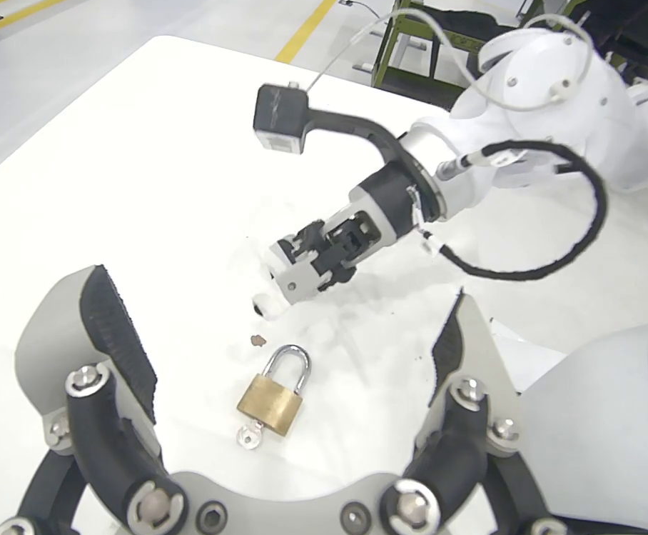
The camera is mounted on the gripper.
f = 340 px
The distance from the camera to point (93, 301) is 8 cm.
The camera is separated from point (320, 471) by 26 cm.
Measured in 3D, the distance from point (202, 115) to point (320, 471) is 49 cm.
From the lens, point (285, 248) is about 27 cm away.
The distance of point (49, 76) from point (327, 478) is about 213 cm.
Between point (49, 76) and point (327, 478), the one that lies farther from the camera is point (49, 76).
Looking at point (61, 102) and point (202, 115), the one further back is point (61, 102).
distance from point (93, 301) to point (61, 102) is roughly 189 cm
